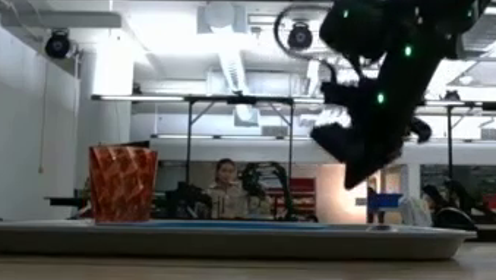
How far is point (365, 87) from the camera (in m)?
0.547
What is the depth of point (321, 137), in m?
0.517
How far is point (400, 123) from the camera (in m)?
0.538
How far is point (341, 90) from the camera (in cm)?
55.8
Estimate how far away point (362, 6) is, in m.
0.528
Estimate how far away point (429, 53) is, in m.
0.491
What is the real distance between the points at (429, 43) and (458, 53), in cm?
3.1
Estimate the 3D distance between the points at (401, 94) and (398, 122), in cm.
3.4
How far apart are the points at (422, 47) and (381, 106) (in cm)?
7.6
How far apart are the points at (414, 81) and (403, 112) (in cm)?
3.7
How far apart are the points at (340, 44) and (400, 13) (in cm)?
7.3
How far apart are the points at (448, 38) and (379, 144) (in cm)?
13.3
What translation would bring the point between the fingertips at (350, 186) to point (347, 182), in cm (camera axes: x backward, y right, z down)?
0.6, -0.5, -0.6
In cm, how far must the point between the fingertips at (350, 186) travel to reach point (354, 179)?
2.2
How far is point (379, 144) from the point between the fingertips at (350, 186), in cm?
9.3
